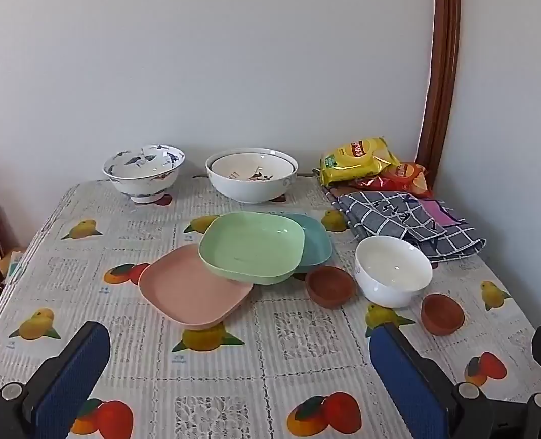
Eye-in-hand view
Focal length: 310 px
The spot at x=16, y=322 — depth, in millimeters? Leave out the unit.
321
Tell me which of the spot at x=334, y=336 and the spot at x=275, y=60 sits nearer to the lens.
spot at x=334, y=336
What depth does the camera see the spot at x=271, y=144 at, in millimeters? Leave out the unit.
766
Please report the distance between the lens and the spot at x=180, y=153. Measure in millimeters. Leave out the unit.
652
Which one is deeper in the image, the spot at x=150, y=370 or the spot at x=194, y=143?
spot at x=194, y=143
